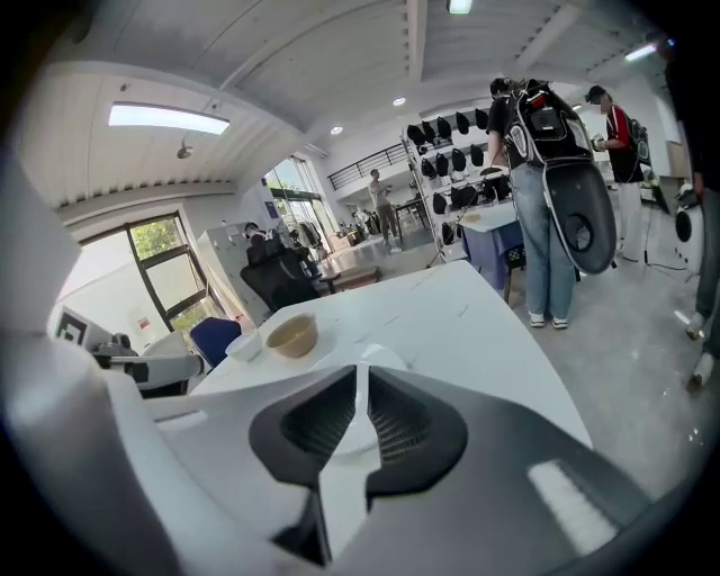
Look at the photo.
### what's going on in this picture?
a gripper is in front of a white table in a bright, busy room, with people standing around in the background.

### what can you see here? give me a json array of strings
["gripper", "white table", "bowls", "office chair", "people", "backpack-style gear", "rack with black items", "windows", "ceiling lights"]

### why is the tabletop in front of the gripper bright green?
it isn't green, the tabletop is white.

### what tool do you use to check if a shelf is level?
a spirit level

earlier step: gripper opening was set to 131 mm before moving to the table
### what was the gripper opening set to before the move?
it was set to 131 mm.

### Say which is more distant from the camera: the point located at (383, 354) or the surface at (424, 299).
The surface at (424, 299)

